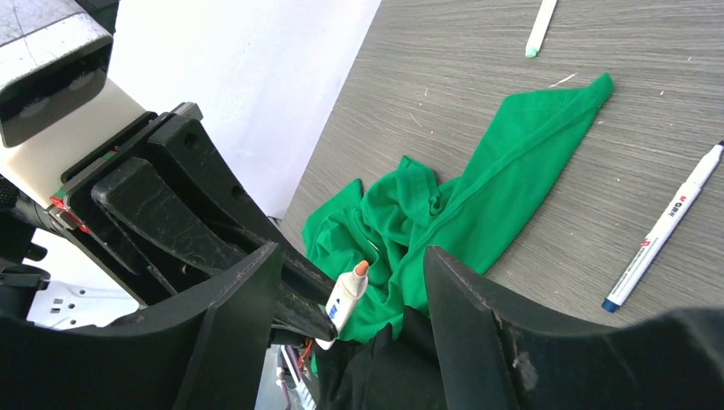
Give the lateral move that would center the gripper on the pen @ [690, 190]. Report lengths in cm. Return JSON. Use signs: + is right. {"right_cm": 22.2}
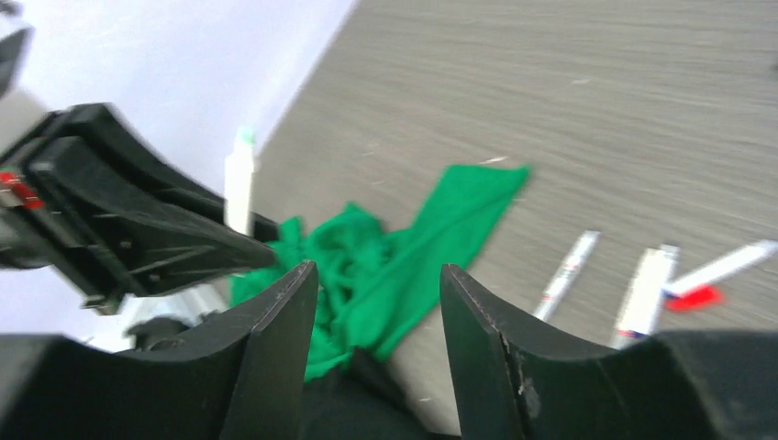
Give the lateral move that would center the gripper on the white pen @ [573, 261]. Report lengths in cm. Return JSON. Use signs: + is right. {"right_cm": 17.8}
